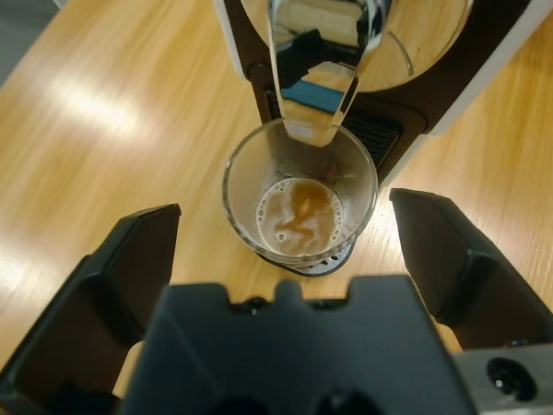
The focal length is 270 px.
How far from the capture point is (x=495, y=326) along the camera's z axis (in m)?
0.07

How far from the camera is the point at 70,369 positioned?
0.06 meters

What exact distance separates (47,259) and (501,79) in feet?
1.46

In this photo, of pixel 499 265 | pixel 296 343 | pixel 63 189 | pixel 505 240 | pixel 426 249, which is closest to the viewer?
pixel 296 343

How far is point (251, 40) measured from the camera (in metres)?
0.12

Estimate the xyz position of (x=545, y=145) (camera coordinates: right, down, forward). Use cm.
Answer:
(23.8, -5.5, 23.5)

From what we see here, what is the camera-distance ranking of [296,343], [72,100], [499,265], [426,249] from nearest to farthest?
[296,343] < [499,265] < [426,249] < [72,100]

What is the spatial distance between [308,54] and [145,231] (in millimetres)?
73

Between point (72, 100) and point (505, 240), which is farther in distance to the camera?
point (72, 100)

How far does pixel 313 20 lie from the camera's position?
2.60 inches

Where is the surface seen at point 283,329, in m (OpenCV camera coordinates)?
(0.001, 0.022, 0.047)

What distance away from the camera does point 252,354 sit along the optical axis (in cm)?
4.4

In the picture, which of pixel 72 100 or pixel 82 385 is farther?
pixel 72 100

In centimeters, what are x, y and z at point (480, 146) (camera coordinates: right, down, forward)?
(18.0, -5.4, 23.9)

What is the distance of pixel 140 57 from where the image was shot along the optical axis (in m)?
0.30

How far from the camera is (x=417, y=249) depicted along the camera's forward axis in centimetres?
9.8

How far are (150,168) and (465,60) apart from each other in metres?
0.25

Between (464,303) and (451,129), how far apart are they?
220mm

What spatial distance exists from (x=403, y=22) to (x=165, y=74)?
0.901 feet

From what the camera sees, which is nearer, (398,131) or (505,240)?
(398,131)

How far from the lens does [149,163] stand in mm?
260

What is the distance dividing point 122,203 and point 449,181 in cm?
28.8

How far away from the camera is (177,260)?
231 millimetres
